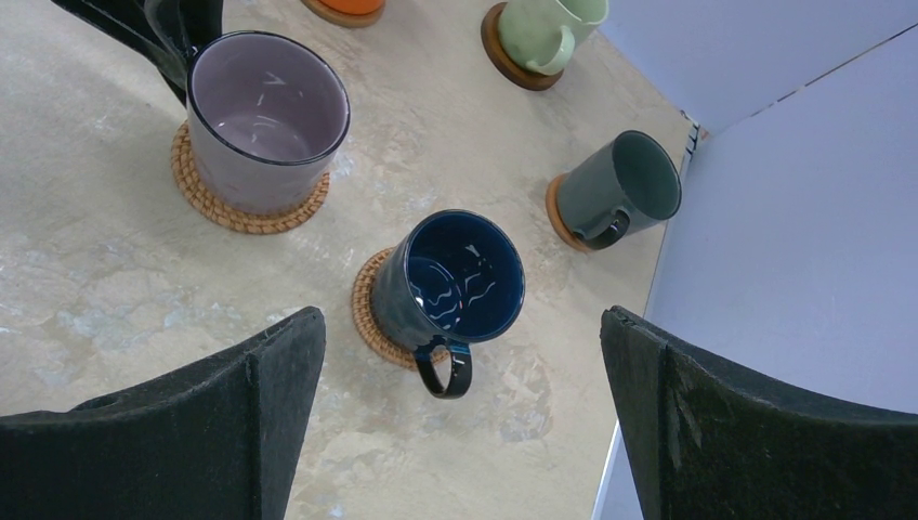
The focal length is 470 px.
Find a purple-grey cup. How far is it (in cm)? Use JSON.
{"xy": [269, 107], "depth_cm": 32.4}
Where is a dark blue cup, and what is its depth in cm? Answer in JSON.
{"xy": [450, 281], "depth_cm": 38.1}
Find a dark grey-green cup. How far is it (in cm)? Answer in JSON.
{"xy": [619, 192], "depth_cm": 40.6}
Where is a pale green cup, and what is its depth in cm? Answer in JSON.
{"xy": [543, 26], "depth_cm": 46.0}
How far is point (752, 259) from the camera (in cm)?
48.8
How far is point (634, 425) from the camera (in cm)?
12.2
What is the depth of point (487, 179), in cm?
45.6
